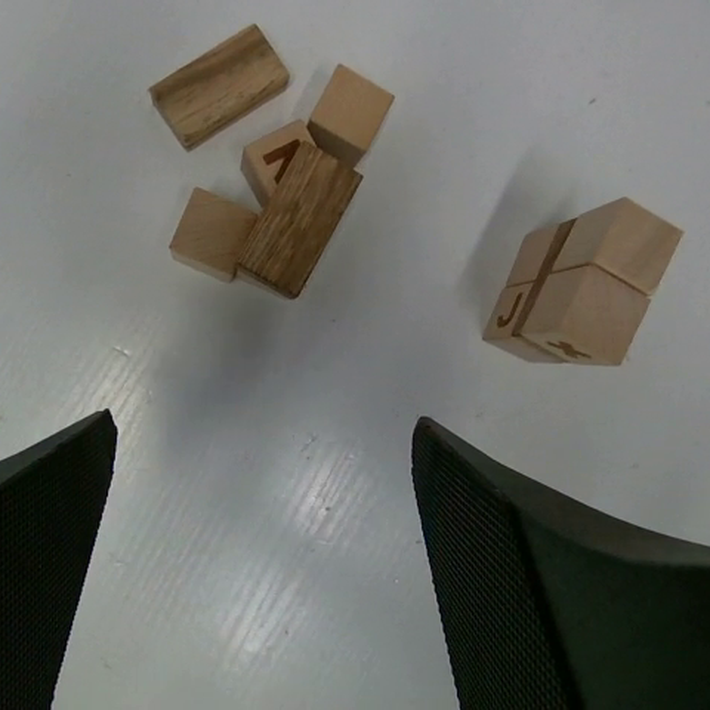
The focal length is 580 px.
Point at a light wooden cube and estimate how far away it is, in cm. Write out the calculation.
Position in the image: (352, 107)
Edges: (319, 99), (375, 132)
Size in pixels = sqrt((375 - 319)^2 + (132 - 99)^2) = 65 px
True size ≈ 2.9 cm
Distance = focal length * true size / size in pixels = 580 * 2.9 / 65 = 25.9 cm
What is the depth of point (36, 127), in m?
0.269
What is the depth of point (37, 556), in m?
0.105
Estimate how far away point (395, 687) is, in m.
0.295
